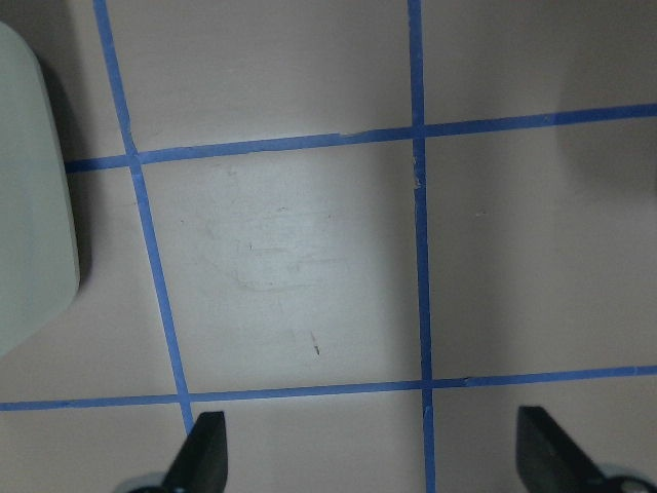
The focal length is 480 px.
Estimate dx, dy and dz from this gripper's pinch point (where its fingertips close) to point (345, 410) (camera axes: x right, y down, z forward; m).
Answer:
(0.002, 0.104, 0.314)

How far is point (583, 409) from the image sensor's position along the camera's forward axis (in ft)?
1.522

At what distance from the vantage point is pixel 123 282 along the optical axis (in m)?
0.442

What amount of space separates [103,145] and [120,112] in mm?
33

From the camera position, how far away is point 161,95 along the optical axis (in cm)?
38.9

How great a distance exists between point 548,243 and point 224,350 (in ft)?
1.028

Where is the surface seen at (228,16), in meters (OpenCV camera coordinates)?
(-0.080, -0.180, 0.370)

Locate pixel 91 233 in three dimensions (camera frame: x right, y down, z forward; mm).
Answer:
(-215, -13, 428)

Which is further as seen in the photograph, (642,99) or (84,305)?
(84,305)

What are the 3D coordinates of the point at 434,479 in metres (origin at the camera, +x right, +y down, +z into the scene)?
(0.108, 0.241, 0.496)

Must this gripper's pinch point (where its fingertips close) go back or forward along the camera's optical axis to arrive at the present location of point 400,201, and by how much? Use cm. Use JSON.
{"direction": "forward", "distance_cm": 24.8}

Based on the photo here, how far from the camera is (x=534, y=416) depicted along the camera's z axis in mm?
136

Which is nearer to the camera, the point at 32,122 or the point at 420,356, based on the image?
the point at 32,122

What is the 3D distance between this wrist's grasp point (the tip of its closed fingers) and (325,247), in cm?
27.0

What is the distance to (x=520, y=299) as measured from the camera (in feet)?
1.416

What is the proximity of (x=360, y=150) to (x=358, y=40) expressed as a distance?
0.277 ft

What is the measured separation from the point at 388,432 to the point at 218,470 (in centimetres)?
37.8

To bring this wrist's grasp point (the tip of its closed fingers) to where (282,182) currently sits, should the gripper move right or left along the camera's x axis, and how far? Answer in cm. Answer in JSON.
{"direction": "left", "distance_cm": 5.4}

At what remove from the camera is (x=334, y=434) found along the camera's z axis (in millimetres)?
484

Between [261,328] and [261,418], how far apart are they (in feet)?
0.333

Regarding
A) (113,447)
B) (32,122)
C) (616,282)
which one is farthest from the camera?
(113,447)

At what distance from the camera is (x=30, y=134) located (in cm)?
36.9

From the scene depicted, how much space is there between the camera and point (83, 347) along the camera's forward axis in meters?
0.464

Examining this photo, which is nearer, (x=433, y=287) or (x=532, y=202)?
(x=532, y=202)

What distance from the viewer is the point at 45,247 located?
1.277ft

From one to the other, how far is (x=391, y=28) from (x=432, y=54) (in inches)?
1.50

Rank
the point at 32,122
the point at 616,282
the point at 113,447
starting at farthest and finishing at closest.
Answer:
the point at 113,447, the point at 616,282, the point at 32,122
